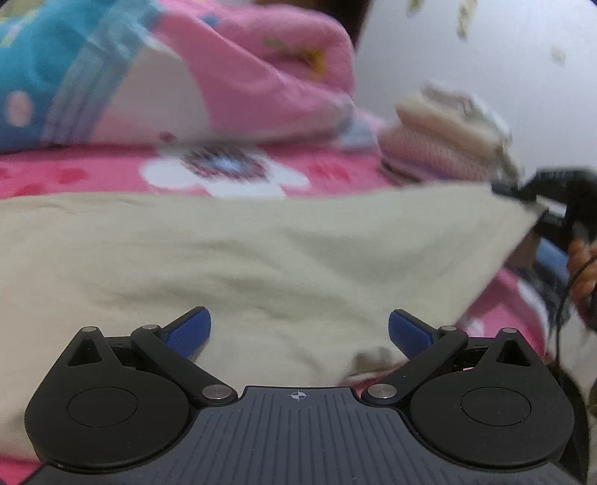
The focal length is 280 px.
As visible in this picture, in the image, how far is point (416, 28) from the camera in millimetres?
1332

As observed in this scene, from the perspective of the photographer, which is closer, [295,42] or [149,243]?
[149,243]

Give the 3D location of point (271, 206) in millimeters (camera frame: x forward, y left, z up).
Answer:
(242, 24, 33)

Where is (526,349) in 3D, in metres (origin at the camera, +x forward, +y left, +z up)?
(0.065, -0.076, -0.035)

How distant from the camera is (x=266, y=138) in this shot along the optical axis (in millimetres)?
487

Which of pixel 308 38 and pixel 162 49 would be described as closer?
pixel 162 49

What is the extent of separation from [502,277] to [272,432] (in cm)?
43.4

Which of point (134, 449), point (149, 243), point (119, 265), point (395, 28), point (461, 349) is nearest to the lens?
point (134, 449)

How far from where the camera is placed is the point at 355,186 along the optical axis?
49.3 cm

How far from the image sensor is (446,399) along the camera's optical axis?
2.10 inches

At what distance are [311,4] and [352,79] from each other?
2.382 m

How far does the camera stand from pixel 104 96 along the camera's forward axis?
0.916 feet

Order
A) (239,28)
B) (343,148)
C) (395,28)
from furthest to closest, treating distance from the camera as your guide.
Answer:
(395,28), (343,148), (239,28)

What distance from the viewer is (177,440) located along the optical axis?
43 millimetres

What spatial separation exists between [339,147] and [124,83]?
0.496 metres

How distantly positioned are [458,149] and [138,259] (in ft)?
1.710

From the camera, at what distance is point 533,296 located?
322 millimetres

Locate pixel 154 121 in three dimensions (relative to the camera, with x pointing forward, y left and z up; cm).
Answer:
(34.9, 21.7, 18.4)

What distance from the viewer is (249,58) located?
1.146 ft

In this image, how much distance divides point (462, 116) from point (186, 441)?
563 millimetres

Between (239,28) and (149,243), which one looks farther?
(239,28)

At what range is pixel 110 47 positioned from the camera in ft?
0.789

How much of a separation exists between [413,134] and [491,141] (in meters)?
0.183
